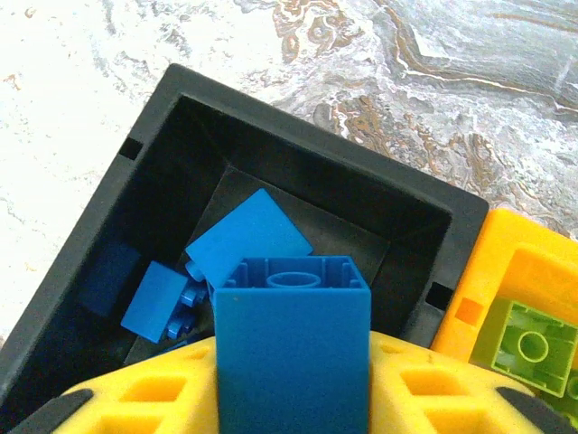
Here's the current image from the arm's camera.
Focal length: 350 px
Prompt: Is a small leftward camera yaw a good way to centre the orange-yellow bin seen at (517, 258)?
Response: no

Prompt: A robot reported the tall blue brick seen at (293, 362) as the less distant object compared with the lime brick seen at (533, 348). Was that report accurate?
Response: yes

Prompt: Which way should the camera pan to push the orange-yellow bin seen at (517, 258) further from the centre of the view, right or left?
Response: left

Prompt: Does the right side of the frame lie nearer to the lime brick seen at (533, 348) than the left side does?
Response: yes

